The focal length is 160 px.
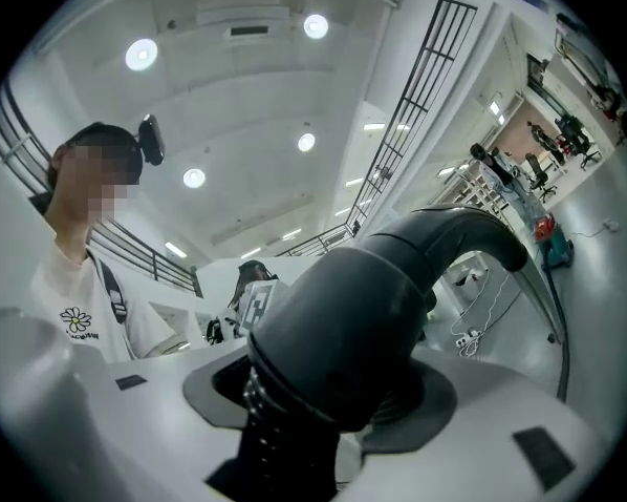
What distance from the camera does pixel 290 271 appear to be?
14.497ft

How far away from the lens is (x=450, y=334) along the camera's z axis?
52.89 inches

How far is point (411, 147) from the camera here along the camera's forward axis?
3.01m

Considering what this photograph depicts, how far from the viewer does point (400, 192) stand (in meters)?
4.05

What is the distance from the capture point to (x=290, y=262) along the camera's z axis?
15.039ft

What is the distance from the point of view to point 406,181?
145.48 inches

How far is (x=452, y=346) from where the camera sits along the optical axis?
1.14 meters

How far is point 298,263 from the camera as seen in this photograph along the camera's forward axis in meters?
4.57

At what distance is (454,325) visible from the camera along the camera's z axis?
142.7 cm
